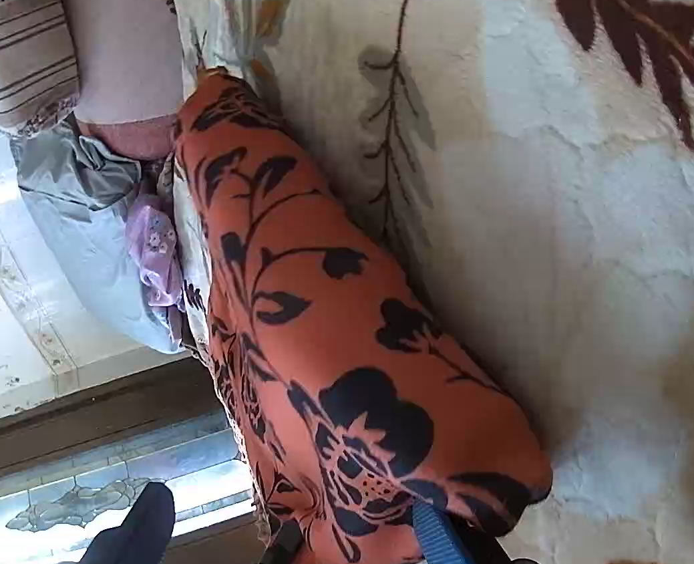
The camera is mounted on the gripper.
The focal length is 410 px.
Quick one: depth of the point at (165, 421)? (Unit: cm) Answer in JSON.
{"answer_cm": 113.2}
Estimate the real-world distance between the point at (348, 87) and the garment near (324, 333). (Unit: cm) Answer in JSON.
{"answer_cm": 10.7}
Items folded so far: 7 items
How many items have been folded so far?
7 items have been folded so far.
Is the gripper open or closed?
The gripper is open, with its jaws spread apart at the bottom of the view.
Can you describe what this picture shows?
A gripper reaches toward an orange-red cloth with black flowers lying on a cream blanket with a brown leafy design, with pale blue and purple fabrics and cushions off to the left.
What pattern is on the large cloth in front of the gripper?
It has a black floral pattern of flowers, leaves and stems.
